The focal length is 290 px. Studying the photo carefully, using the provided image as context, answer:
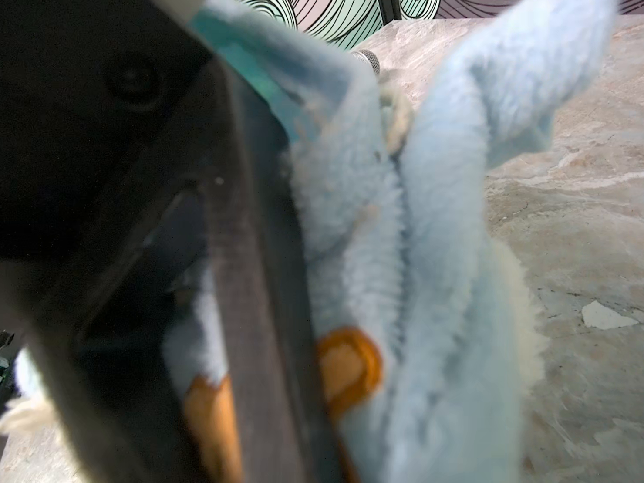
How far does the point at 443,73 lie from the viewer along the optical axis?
63 mm

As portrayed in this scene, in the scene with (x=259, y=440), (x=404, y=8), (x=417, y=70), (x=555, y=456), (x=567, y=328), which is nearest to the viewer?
(x=259, y=440)

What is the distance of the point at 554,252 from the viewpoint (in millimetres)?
174

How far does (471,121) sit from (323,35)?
644 mm

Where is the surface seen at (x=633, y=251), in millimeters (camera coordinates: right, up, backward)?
(175, -5, -156)

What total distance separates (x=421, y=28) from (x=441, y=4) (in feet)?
0.245

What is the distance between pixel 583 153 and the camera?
0.685 ft

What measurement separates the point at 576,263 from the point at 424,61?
14.03 inches

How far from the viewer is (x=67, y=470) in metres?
0.222

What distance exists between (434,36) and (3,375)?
0.670m

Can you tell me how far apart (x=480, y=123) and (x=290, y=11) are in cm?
62.3

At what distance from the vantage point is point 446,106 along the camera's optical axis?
0.060 m

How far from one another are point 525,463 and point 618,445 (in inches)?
1.44

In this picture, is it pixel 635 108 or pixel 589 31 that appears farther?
pixel 635 108

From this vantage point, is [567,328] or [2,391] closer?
[567,328]

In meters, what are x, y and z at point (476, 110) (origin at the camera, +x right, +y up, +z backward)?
(0.032, 0.025, -0.058)

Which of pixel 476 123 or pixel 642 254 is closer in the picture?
pixel 476 123

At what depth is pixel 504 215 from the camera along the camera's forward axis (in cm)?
20.3

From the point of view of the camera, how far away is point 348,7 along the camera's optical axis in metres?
0.585

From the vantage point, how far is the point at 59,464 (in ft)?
0.747

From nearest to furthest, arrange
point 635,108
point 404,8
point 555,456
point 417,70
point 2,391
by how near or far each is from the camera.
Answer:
point 555,456 < point 635,108 < point 2,391 < point 417,70 < point 404,8

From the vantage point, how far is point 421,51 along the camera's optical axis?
43.7cm

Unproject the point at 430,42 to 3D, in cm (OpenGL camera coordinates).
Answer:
(16.9, 28.8, -44.5)
